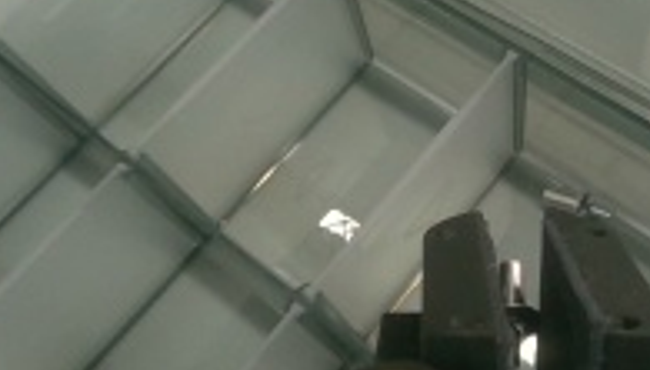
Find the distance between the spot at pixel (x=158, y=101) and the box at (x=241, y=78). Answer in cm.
5.4
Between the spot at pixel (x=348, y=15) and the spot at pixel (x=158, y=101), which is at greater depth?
spot at pixel (x=158, y=101)
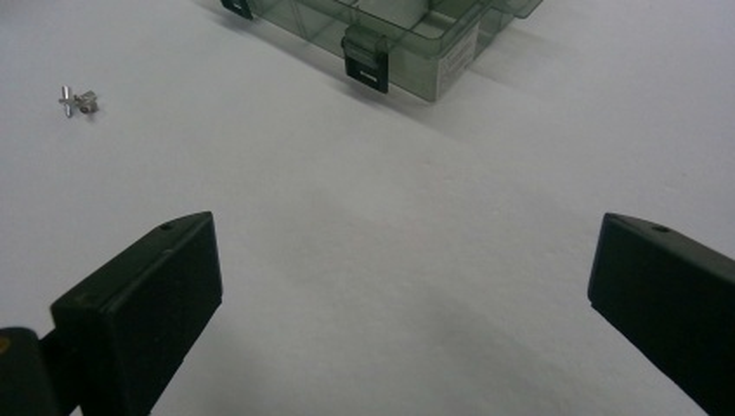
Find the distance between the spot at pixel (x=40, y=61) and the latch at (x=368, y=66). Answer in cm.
24.4
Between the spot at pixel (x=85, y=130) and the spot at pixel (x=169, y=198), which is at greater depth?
spot at pixel (x=85, y=130)
